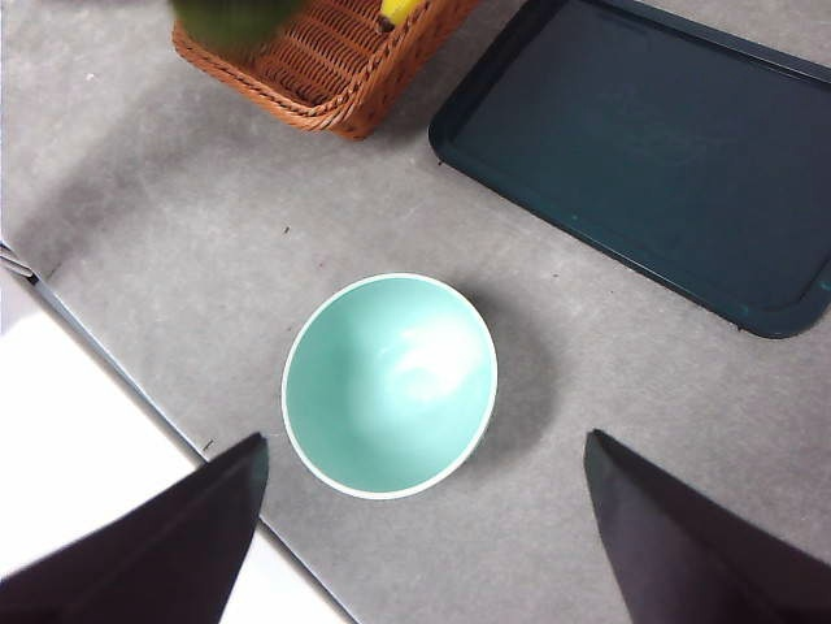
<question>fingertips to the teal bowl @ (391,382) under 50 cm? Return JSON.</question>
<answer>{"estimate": true}</answer>
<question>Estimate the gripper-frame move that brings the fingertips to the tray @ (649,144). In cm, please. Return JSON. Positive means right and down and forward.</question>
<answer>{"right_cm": 14.0, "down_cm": -3.5, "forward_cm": 27.7}</answer>
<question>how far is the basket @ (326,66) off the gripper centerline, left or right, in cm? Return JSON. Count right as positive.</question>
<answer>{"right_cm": -7.8}</answer>
